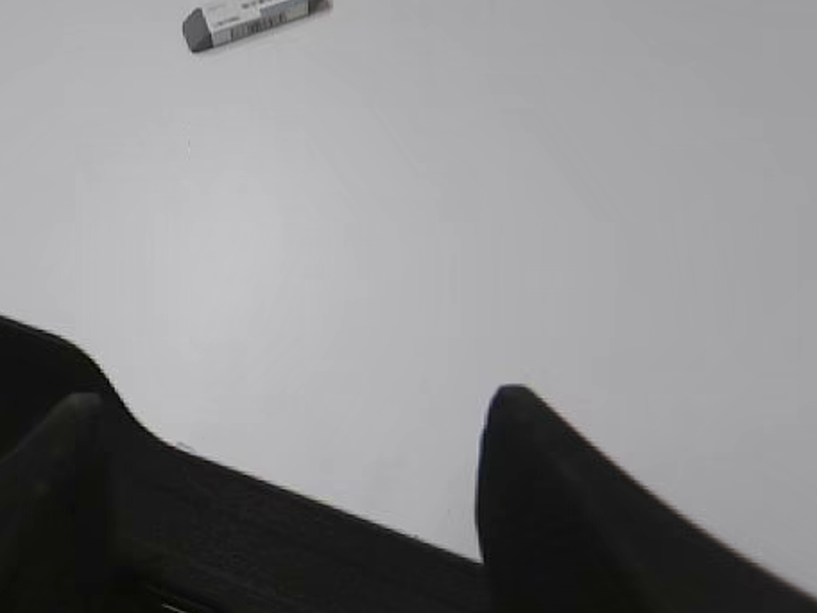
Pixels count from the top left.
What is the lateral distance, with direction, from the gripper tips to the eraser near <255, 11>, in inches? Left: 0.5 in.
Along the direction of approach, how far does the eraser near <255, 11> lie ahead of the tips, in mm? 290 mm.
